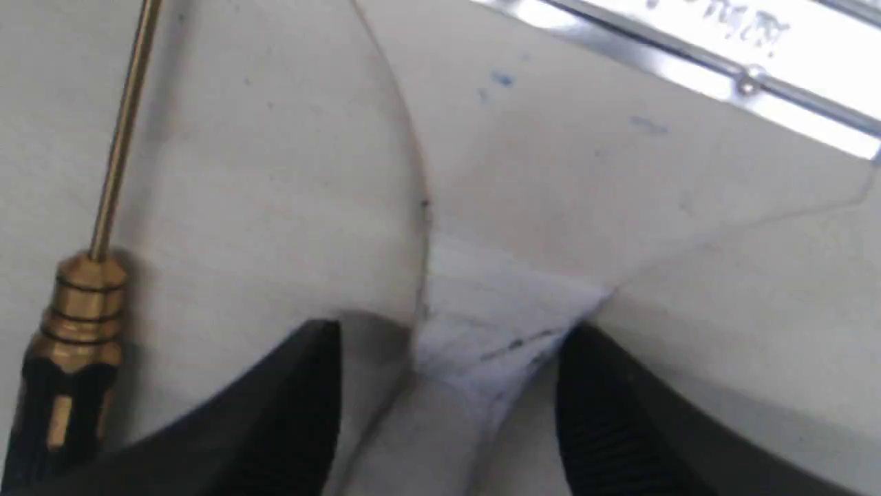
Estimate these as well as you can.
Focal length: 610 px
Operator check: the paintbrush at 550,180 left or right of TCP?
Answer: right
